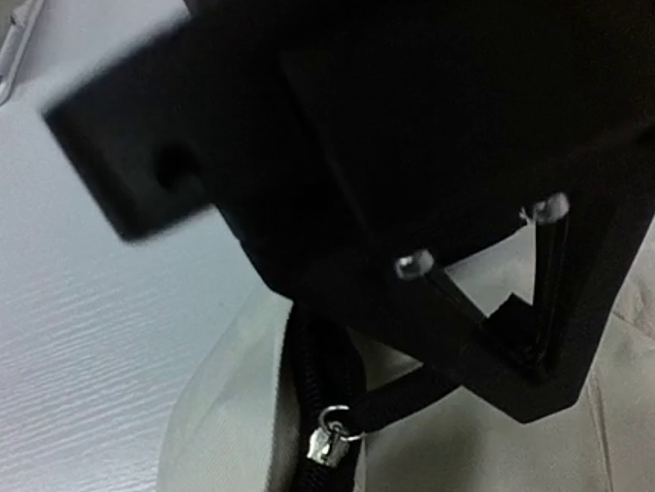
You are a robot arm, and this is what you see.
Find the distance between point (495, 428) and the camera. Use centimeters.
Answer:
Looks like 16.7 cm.
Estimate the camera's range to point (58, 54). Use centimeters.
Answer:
Estimated at 30.2 cm.
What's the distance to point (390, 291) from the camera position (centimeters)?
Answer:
Its depth is about 7.9 cm.
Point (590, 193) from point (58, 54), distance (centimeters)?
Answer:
Just about 33.8 cm.
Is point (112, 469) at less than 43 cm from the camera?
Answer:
Yes
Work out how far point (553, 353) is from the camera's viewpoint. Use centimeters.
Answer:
Point (553, 353) sits about 10.0 cm away.
